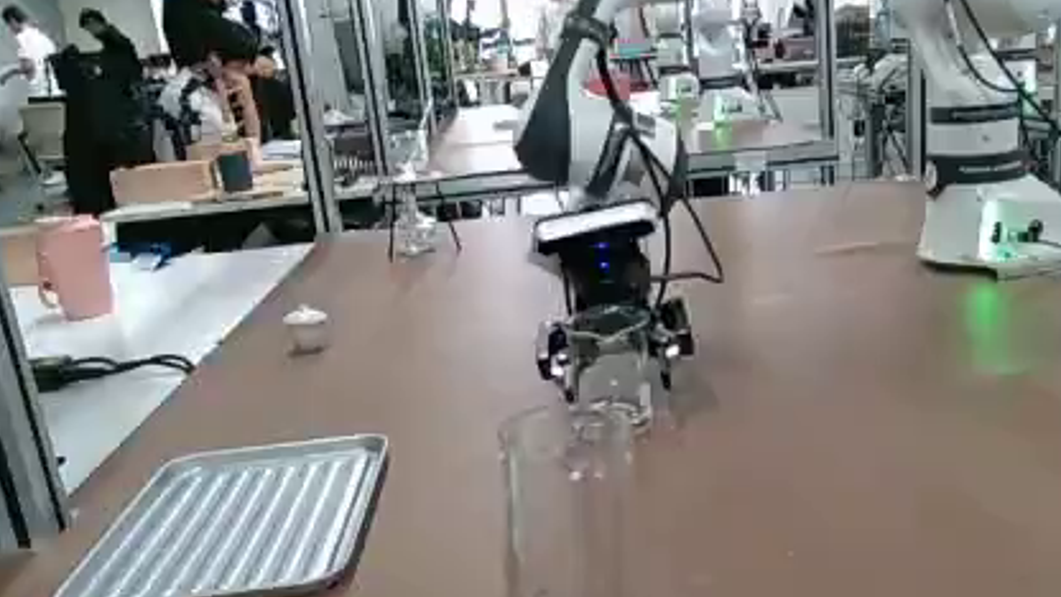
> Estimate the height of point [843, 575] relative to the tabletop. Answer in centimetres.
Its height is 0.0 cm.
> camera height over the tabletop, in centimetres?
The camera is at 34.3 cm.
